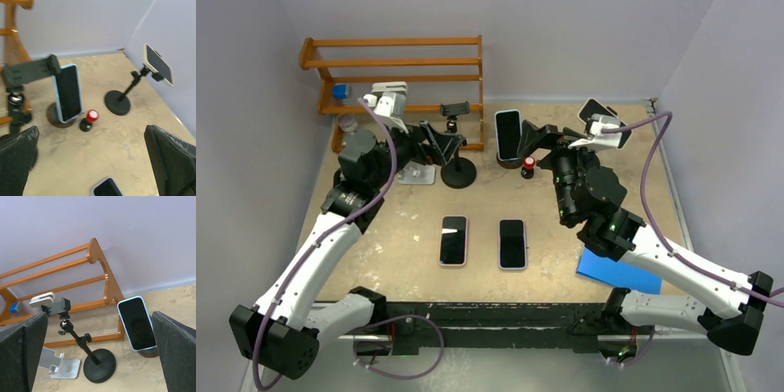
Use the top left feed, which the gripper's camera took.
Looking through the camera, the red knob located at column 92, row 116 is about 49.7 cm away.
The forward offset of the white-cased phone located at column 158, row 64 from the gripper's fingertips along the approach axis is 33.6 cm.
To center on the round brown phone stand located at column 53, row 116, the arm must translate left.
